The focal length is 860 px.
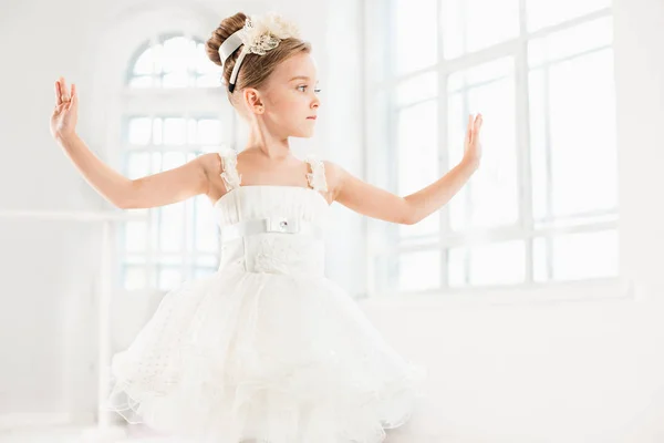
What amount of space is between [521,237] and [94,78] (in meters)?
2.23

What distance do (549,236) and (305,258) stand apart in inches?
48.2

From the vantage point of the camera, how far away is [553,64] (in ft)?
9.32

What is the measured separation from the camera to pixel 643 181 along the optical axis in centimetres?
222

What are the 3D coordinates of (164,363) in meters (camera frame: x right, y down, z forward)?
(-0.32, 0.27, 1.63)

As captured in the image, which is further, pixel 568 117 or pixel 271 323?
pixel 568 117

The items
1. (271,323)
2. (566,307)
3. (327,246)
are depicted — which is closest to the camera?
(271,323)

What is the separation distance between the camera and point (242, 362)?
60.9 inches

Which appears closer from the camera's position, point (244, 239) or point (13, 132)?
point (244, 239)

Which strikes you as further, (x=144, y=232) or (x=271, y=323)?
(x=144, y=232)

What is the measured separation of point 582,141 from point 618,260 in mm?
465

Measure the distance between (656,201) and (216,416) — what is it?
49.7 inches

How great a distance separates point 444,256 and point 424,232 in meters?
0.21

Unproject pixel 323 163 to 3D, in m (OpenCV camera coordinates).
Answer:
(-0.02, -0.13, 1.89)

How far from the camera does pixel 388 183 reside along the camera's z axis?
3.66 m

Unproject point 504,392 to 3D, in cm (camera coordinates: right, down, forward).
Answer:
(55, 55, 274)

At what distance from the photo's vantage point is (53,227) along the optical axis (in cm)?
409

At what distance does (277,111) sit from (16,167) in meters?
2.68

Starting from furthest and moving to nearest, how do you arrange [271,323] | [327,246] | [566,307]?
[327,246] → [566,307] → [271,323]

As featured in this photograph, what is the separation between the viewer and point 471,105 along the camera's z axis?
324 cm

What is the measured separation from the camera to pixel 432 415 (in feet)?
10.1

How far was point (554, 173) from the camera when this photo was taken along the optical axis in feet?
9.20

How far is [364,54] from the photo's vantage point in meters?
3.74
